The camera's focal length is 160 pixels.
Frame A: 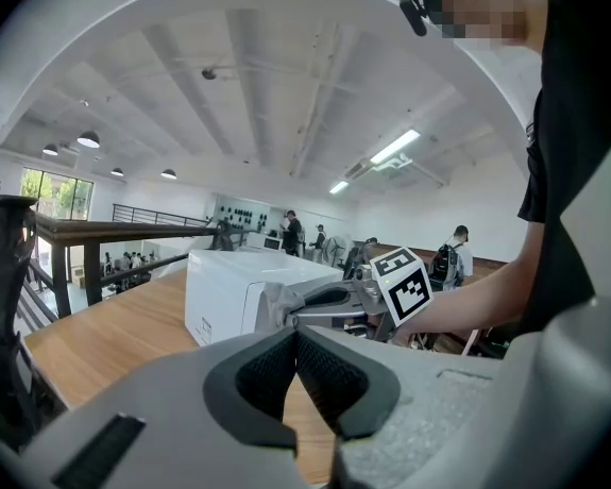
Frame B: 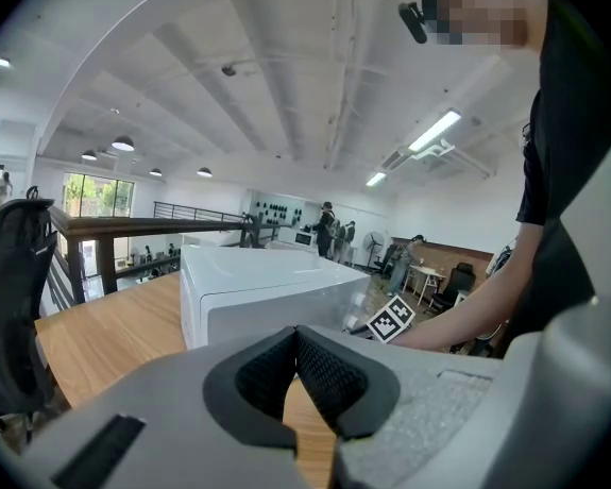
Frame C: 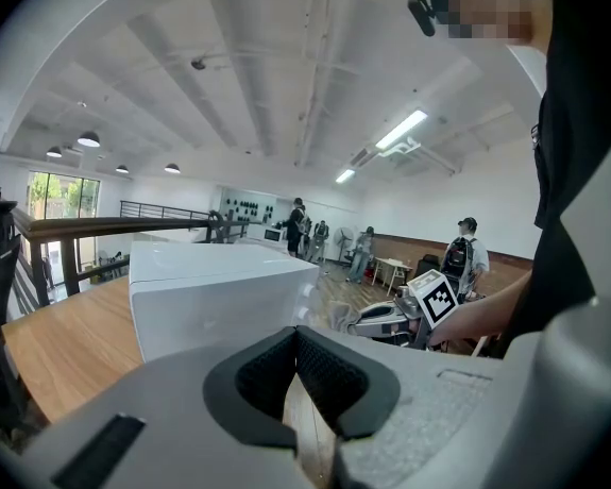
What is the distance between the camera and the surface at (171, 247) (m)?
Around 0.35 m.
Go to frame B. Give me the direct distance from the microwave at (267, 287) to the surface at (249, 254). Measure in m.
Around 0.21 m.
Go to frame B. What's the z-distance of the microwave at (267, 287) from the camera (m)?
Around 0.25 m.
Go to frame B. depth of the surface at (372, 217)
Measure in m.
Around 5.34 m.
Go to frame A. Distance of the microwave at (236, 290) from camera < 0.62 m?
Yes.
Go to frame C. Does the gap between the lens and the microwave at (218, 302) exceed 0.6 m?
No.
